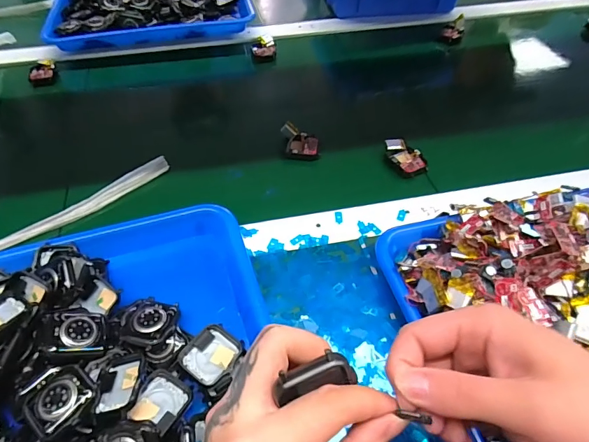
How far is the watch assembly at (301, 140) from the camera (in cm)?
49.0
